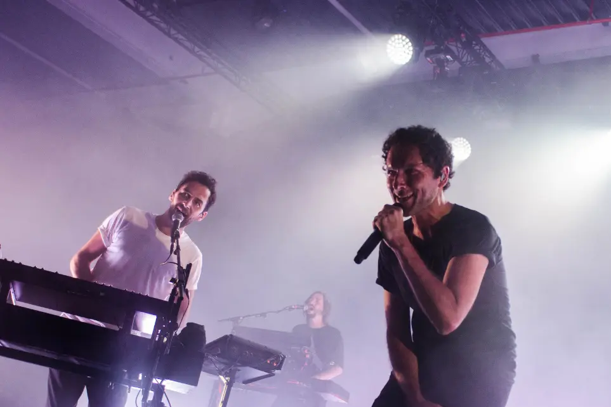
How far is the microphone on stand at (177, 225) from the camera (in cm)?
324.2
